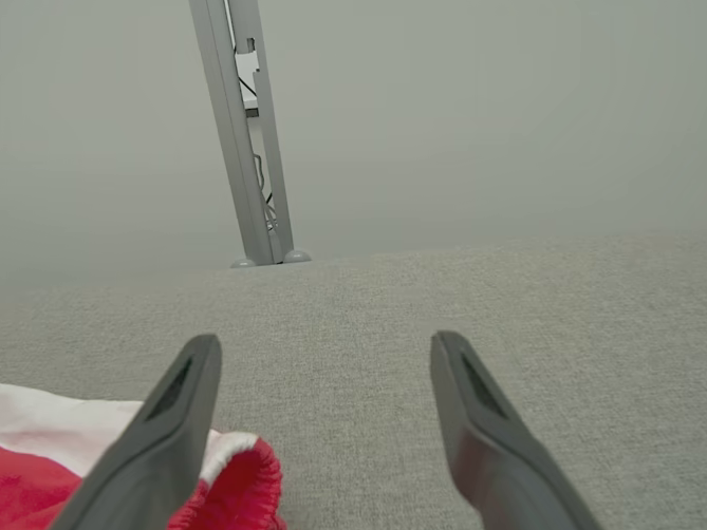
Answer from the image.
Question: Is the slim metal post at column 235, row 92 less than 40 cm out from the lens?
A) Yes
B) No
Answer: B

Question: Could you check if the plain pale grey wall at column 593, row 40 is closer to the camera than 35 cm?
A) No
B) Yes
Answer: A

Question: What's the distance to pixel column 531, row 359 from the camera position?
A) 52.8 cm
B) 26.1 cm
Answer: B

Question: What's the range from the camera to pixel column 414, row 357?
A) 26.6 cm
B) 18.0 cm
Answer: A

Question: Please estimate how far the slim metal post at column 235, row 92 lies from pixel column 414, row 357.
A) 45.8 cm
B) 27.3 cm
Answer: A

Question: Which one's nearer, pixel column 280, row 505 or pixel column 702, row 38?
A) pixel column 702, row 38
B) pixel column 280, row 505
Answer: B

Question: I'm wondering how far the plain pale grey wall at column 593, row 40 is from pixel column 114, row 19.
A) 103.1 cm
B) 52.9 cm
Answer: B

